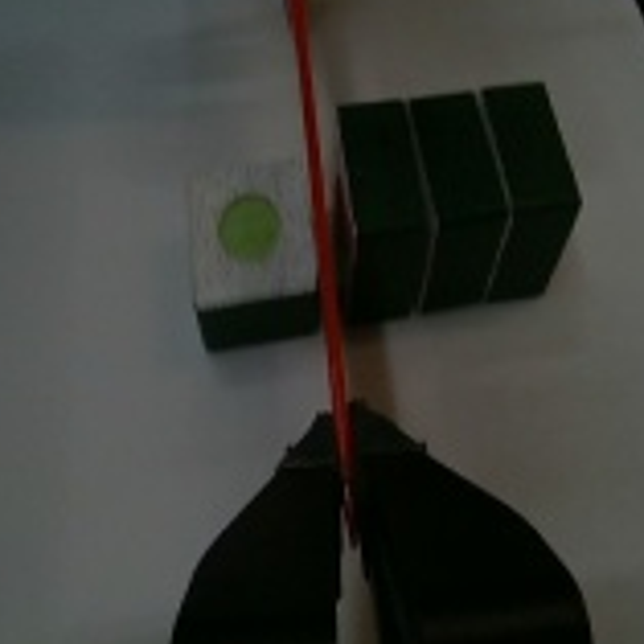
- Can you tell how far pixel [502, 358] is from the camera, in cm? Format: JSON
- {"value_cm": 20.1}
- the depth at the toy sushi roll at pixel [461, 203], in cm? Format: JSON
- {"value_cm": 17.4}
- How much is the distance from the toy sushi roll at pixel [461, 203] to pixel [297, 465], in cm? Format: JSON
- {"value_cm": 8.9}
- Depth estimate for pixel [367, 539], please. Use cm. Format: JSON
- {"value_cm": 12.0}
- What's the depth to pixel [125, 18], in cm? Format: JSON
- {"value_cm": 25.7}
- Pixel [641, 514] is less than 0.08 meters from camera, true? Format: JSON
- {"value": false}
